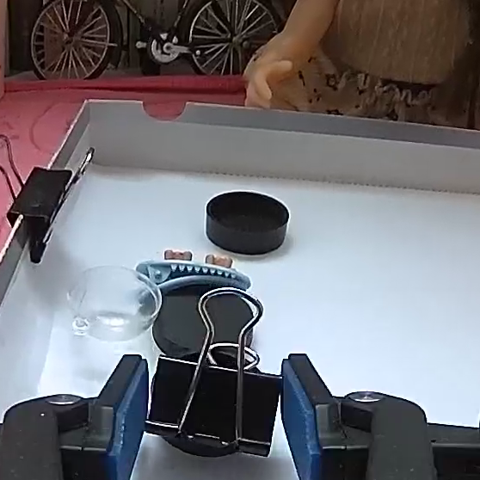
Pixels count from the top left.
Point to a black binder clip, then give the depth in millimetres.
215,405, 154 millimeters
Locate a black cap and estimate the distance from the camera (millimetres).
247,222, 258 millimeters
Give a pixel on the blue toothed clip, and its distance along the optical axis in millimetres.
193,272, 219 millimeters
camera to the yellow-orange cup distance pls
Yellow-orange cup not visible
